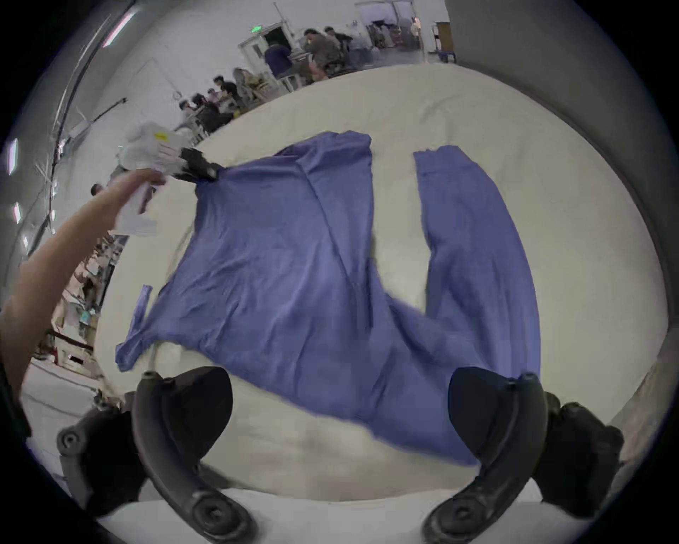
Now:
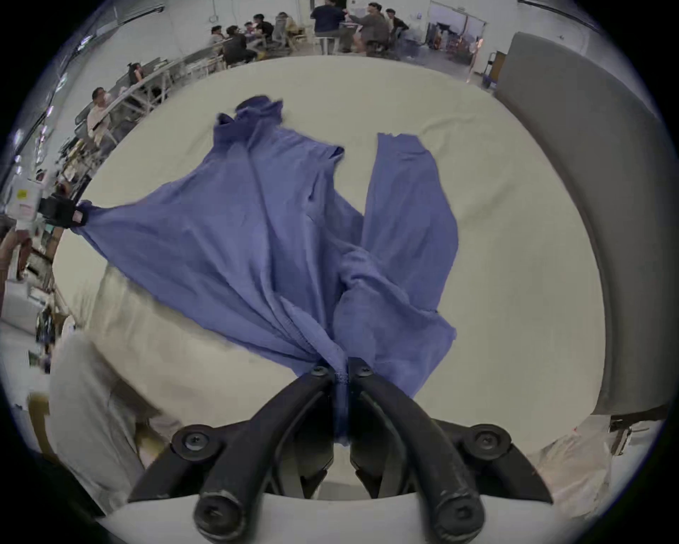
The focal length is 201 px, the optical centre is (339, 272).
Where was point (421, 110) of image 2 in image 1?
[410, 105]
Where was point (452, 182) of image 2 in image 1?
[478, 162]
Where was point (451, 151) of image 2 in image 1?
[460, 132]
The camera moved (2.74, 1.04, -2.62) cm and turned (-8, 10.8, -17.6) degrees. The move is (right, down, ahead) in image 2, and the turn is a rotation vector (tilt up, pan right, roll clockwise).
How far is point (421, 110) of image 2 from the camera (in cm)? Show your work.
In image 1: (410, 105)
Lens distortion: too large to triangulate
Estimated depth ≈ 35.9 cm
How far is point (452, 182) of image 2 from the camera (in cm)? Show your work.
In image 1: (478, 162)
Lens distortion: too large to triangulate
Estimated depth ≈ 26.3 cm
